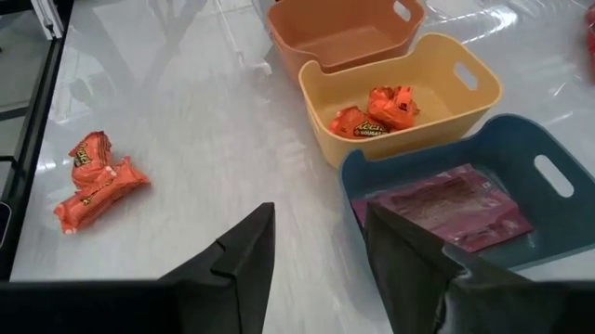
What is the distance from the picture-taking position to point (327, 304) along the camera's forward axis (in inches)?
8.41

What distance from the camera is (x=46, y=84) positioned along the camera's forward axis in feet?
1.226

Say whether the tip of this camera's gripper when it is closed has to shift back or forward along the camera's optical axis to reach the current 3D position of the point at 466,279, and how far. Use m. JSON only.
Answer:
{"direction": "back", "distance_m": 0.051}

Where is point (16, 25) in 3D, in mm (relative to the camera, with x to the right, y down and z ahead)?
(-428, -216, 461)

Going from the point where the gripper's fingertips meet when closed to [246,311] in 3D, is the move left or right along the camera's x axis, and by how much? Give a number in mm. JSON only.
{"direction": "left", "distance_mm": 21}

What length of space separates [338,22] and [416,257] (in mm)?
363

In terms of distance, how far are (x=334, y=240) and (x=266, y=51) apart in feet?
0.854

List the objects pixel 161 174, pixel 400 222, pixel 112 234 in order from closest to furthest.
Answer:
pixel 400 222 < pixel 112 234 < pixel 161 174

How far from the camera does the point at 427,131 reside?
0.748 feet

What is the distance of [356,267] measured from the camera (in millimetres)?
227

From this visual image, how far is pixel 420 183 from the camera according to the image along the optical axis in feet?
0.819

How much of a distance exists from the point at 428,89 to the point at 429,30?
12.9 cm

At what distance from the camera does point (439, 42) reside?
0.937 ft

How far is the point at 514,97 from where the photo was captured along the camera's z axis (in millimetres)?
314

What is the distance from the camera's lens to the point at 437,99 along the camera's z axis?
1.004ft

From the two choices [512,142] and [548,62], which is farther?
[548,62]

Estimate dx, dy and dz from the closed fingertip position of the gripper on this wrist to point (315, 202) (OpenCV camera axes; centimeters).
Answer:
(0.6, 1.2, 15.0)

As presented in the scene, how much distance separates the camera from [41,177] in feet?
0.957

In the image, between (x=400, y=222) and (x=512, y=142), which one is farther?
(x=512, y=142)

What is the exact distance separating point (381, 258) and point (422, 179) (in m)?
0.180

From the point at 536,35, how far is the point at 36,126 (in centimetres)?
59.8

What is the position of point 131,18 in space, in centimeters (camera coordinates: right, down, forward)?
(-24.9, -22.5, 45.3)

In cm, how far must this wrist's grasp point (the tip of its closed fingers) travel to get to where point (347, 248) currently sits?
13.7

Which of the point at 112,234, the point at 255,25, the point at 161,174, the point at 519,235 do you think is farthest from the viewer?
the point at 255,25

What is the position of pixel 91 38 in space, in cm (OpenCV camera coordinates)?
(-29.2, -18.3, 42.8)
